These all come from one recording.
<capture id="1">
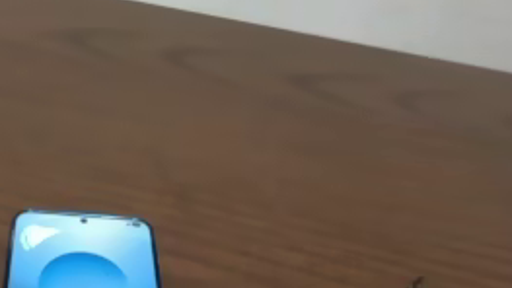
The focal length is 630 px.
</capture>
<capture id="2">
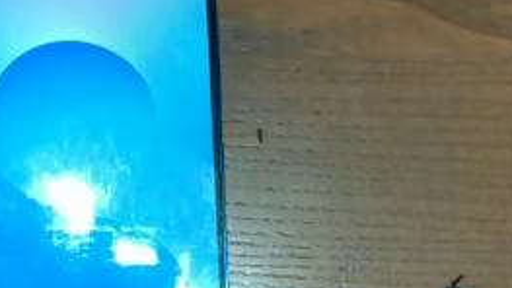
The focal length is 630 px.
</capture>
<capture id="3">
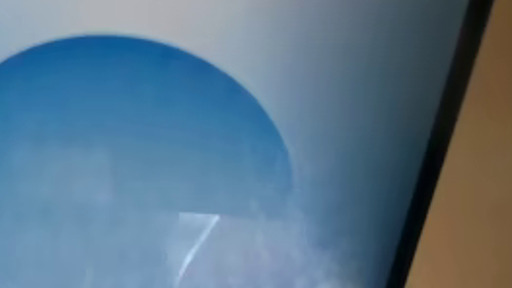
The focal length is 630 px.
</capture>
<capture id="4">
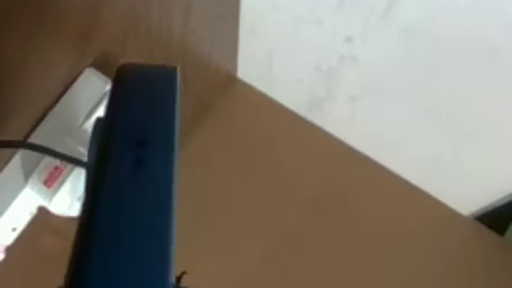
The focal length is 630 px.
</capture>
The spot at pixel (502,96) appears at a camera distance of 61.5 centimetres.
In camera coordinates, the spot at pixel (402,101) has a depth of 72.3 centimetres.
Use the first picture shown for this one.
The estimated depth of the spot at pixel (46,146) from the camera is 38.9 centimetres.
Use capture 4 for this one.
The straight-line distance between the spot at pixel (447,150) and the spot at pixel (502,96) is 15.7 centimetres.
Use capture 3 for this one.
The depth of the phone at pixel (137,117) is 7.6 centimetres.
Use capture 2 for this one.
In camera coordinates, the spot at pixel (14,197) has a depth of 16.0 centimetres.
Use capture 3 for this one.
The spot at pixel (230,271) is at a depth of 8.9 centimetres.
